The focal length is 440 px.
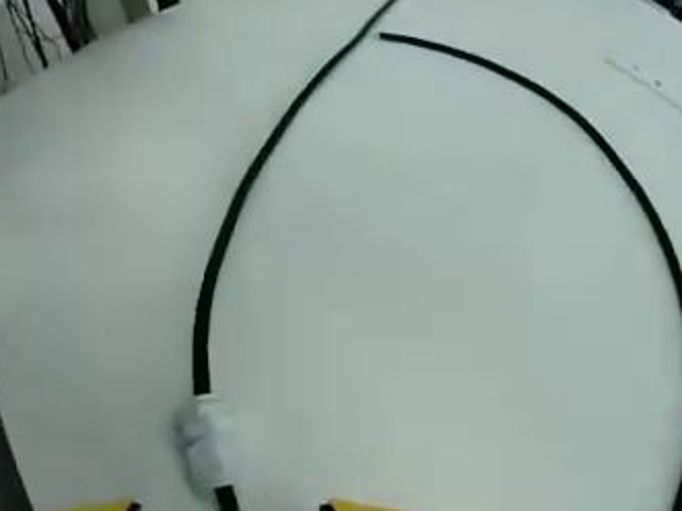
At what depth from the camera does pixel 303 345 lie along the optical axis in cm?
16.8

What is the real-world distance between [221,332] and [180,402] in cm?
3.4

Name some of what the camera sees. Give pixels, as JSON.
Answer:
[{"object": "cable gland", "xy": [202, 441]}]

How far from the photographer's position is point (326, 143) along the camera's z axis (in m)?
0.252

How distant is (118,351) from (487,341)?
15.6 centimetres

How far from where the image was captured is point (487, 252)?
0.651 ft

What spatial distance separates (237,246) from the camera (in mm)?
201

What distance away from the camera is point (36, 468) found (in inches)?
4.99

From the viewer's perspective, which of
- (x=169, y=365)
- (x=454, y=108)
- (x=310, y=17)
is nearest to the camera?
(x=169, y=365)

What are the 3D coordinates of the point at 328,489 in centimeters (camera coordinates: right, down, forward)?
(-0.1, 7.8, 13.2)

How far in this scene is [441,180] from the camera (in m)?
0.230

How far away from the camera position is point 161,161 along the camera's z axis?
0.248m

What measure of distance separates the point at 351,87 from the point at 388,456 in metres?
0.244

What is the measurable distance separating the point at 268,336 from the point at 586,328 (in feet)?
0.466

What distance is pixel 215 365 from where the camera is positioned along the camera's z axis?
0.529 ft

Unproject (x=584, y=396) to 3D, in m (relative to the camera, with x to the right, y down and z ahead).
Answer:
(0.104, 0.052, 0.152)

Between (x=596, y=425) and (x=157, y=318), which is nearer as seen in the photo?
(x=596, y=425)

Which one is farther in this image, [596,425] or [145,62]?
[145,62]
